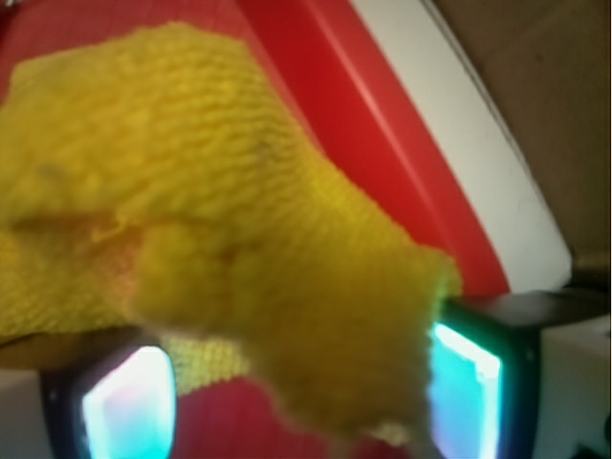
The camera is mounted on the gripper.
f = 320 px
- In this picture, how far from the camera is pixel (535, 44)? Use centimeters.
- 7 centimeters.
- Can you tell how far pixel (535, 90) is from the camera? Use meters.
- 0.08 meters.
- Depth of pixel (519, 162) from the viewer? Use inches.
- 4 inches.
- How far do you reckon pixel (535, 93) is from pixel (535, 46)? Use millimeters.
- 13 millimeters.
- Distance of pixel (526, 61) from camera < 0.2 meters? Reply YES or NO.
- YES.
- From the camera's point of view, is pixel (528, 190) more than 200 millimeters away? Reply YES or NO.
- NO.
